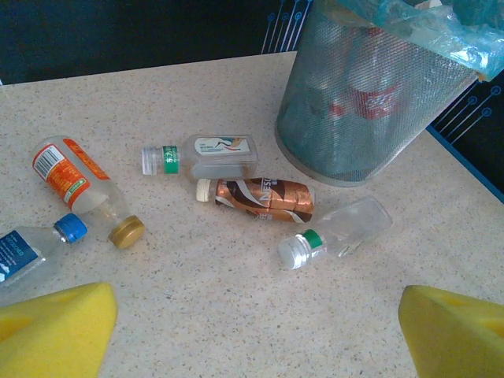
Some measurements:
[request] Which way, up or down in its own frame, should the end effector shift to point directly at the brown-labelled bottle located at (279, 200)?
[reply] Down
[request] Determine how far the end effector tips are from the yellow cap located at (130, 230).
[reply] Approximately 29.9 cm
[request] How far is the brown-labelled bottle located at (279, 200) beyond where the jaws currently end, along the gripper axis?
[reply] Approximately 29.3 cm
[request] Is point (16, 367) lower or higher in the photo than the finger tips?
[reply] Lower
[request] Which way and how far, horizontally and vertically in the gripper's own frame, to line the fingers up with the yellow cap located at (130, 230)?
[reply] Left by 14.7 cm; down by 13.2 cm
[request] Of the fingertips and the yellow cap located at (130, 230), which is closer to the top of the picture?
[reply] The yellow cap located at (130, 230)
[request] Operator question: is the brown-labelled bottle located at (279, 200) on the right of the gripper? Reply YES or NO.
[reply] YES
